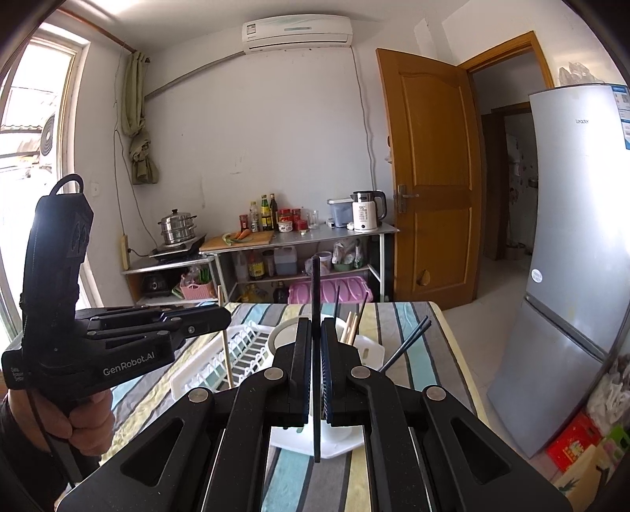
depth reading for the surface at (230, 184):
1.66 metres.
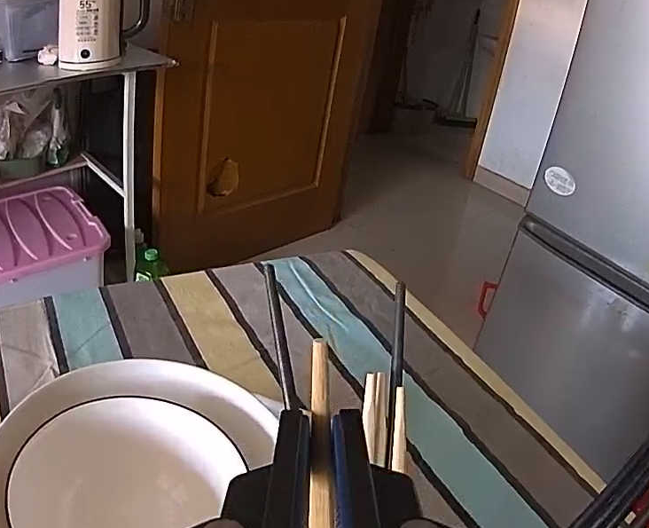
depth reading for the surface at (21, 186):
1.34 metres.
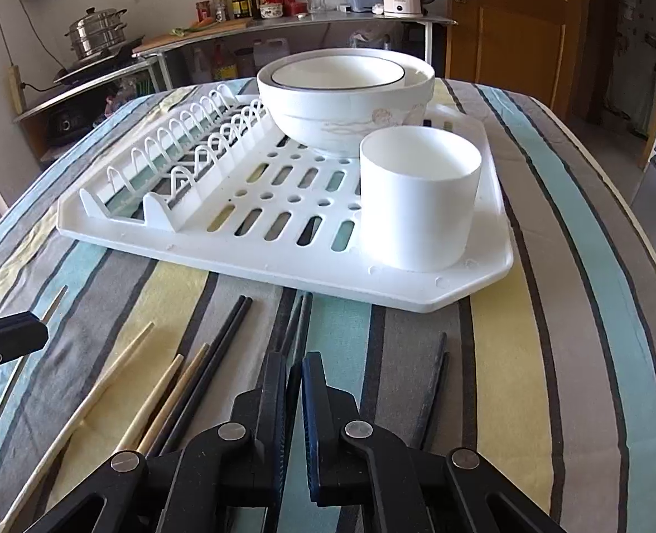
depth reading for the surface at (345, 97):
0.22 metres.
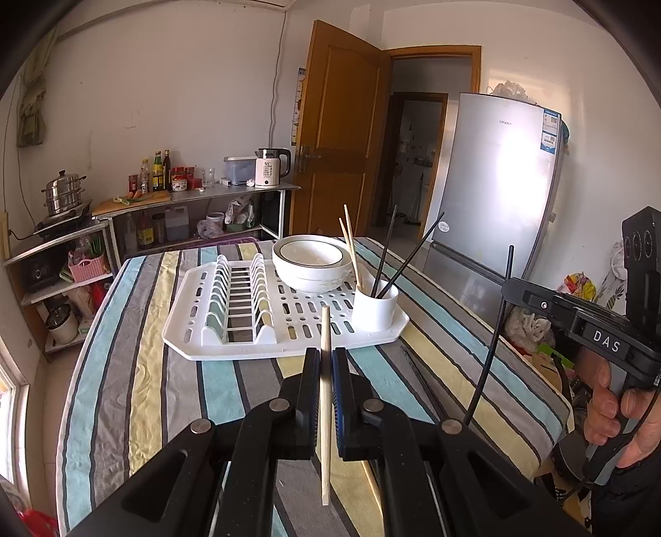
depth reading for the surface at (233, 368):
0.31 metres.
